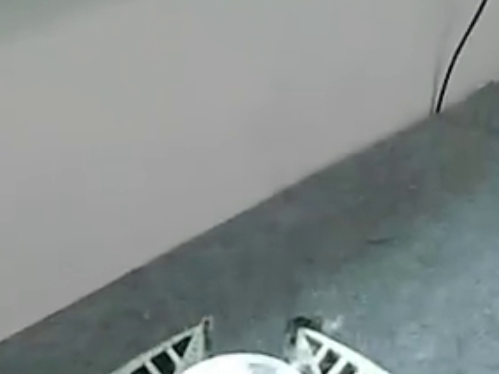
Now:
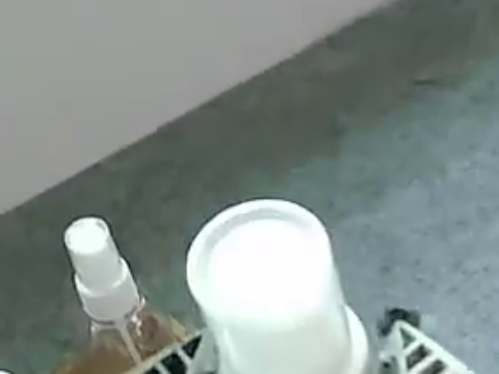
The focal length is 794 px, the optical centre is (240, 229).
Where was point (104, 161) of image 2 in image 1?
[64, 309]
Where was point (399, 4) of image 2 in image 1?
[353, 159]
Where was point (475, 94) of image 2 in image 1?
[424, 255]
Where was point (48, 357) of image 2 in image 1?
out of view
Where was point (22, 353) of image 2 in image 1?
out of view
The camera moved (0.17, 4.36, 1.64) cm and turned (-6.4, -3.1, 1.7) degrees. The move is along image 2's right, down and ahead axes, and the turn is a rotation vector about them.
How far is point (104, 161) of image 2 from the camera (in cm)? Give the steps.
Same point in image 1: (64, 309)
Lens distortion: small
Corrected for the turn = (64, 309) rotated by (6.4, 3.1, -1.7) degrees = (111, 224)
Parallax in y = 224 − 161 = 63 px
Pixels from centre = 224 − 229 = -5 px
Depth = (focal length × move down − pixels from centre × move ahead) ÷ parallax = (794 × 4.36 − (-5) × 1.64) ÷ 63 = (3461.84 − (-8.2)) ÷ 63 = 3470.04 ÷ 63 = 55.1 cm
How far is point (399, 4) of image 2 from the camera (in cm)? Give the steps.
Same point in image 1: (353, 159)
Lens distortion: small
Corrected for the turn = (353, 159) rotated by (6.4, 3.1, -1.7) degrees = (396, 63)
Parallax in y = 63 − 4 = 59 px
Pixels from centre = 63 − 229 = -166 px
Depth = (focal length × move down − pixels from centre × move ahead) ÷ parallax = (794 × 4.36 − (-166) × 1.64) ÷ 59 = (3461.84 − (-272.24)) ÷ 59 = 3734.08 ÷ 59 = 63.3 cm
